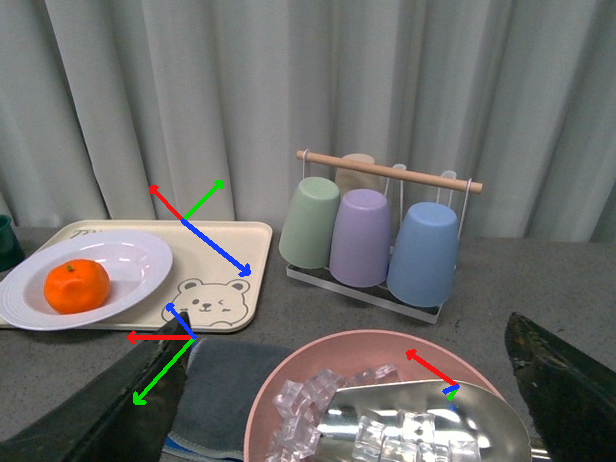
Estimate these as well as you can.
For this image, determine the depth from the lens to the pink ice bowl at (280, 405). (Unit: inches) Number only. 12.2
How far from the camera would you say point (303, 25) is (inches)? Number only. 20.7
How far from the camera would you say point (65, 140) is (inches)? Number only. 24.4
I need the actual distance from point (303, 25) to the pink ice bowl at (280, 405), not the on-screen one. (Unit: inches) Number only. 18.9
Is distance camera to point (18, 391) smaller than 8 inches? no
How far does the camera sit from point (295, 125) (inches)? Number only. 23.2
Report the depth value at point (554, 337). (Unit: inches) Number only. 3.4
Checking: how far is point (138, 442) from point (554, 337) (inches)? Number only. 3.7
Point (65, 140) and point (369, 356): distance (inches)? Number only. 23.2
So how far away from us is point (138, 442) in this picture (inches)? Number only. 3.0
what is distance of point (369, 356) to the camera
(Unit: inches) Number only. 14.1
